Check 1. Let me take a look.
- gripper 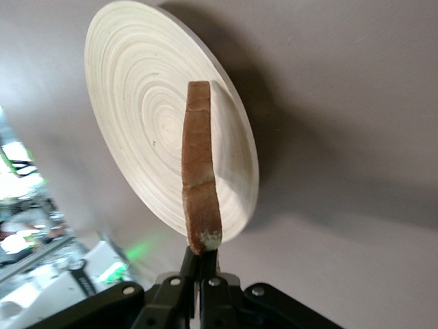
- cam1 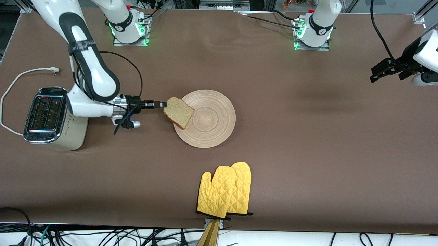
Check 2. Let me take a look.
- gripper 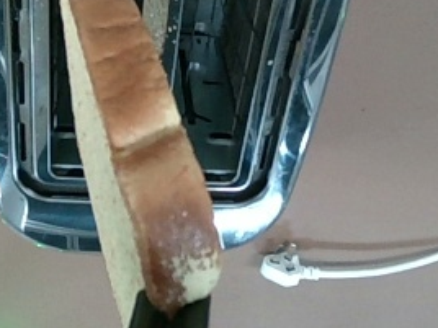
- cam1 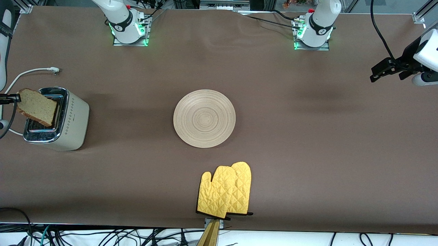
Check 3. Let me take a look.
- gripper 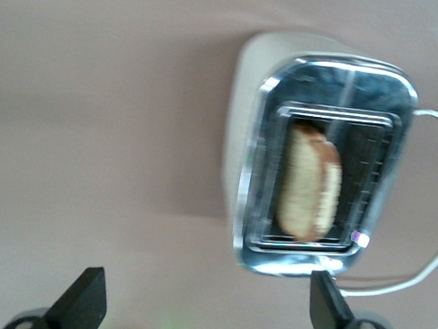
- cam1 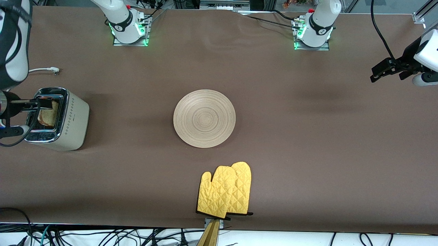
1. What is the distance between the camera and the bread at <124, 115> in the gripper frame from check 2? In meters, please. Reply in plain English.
Estimated at 0.155 m.
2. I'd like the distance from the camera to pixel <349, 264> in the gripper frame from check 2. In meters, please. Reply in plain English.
Somewhere near 0.638 m.
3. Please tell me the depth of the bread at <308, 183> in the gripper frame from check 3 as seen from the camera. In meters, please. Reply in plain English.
That's 0.311 m.
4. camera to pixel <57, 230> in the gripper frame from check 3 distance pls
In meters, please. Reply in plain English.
Close to 0.566 m.
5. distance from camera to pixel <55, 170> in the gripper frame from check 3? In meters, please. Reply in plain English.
It's about 0.517 m away.
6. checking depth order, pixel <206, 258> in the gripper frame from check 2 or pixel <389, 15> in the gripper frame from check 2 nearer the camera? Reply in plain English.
Pixel <206, 258> in the gripper frame from check 2, it seems.
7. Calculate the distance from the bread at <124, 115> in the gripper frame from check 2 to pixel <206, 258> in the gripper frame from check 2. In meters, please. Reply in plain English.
It comes to 0.040 m.
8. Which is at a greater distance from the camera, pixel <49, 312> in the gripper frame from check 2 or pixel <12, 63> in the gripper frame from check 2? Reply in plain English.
Pixel <49, 312> in the gripper frame from check 2 is further.
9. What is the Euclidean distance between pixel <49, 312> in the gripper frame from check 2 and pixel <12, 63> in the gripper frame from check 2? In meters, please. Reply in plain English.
That's roughly 0.429 m.
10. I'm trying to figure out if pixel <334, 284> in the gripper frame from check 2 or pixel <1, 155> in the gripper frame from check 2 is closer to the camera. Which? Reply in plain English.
Pixel <1, 155> in the gripper frame from check 2 is nearer.
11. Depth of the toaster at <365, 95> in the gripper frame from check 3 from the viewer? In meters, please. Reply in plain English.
Looks like 0.298 m.
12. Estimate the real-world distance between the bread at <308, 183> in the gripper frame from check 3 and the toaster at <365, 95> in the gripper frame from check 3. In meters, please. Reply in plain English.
Best guess: 0.092 m.
